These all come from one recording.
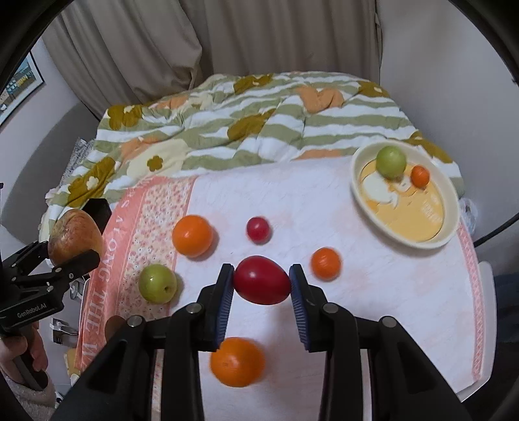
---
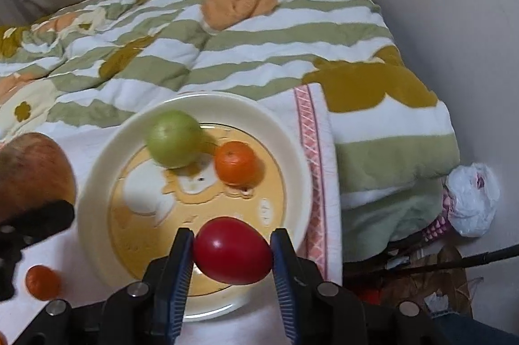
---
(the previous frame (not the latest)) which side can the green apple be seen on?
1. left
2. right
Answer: 1
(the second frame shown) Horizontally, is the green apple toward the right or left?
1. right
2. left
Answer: 2
